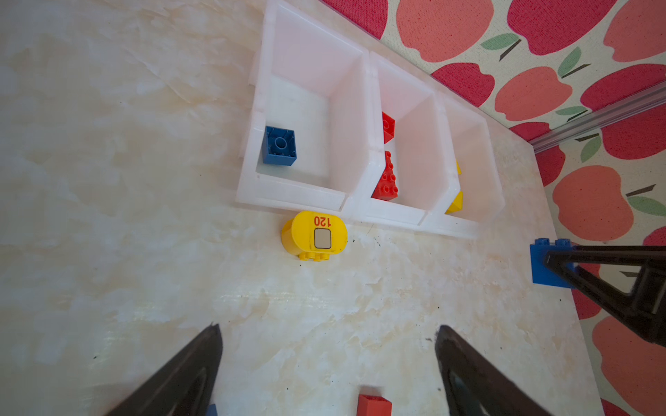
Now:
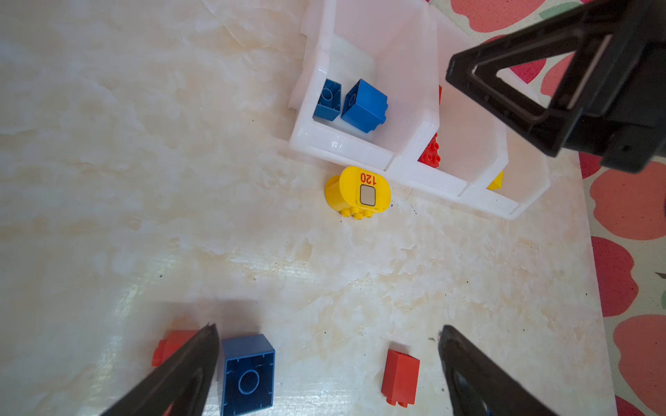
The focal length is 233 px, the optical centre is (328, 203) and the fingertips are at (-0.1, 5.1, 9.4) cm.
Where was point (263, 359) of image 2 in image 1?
out of view
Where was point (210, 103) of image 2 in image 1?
[153, 163]
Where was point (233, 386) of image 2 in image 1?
out of view
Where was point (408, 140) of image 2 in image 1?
[357, 180]
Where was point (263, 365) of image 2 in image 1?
out of view
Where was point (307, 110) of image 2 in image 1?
[249, 164]
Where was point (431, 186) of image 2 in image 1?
[389, 219]
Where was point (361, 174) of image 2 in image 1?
[315, 218]
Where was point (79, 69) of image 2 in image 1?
[3, 147]
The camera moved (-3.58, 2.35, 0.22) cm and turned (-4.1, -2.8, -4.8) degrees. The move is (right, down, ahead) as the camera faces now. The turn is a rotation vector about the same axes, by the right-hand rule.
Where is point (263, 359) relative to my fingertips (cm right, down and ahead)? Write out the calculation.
Match in image 1: out of view, so can't triangulate
Estimated depth ≈ 16.0 cm
Right of the camera ≈ -4.4 cm
Down from the camera ≈ 10.0 cm
From the fingertips = (right, down, depth) − fingertips = (-4.4, 10.0, 16.0) − (-0.1, 5.1, 9.4) = (-4.3, 4.9, 6.6) cm
Between the fingers? no
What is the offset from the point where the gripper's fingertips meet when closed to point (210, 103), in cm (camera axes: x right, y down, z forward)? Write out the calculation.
Match in image 1: (153, 163)
Lens distortion: small
Corrected for the turn = (153, 163) rotated by (4.1, 2.8, 4.8) degrees = (172, 133)
Shift in x = 172 − 210 = -38 px
Pixels from centre = 172 − 328 = -156 px
Depth = (focal length × move right − pixels from centre × move ahead) / shift = (233 × (-3.58) − (-156) × 0.22) / (-38) = (-834.14 − (-34.32)) / (-38) = -799.82 / (-38) = 21.0 cm
Right of the camera ≈ -10.6 cm
Down from the camera ≈ -8.5 cm
From the fingertips = (right, down, depth) − fingertips = (-10.6, -8.5, 21.0) − (-0.1, 5.1, 9.4) = (-10.5, -13.6, 11.6) cm
Between the fingers? no
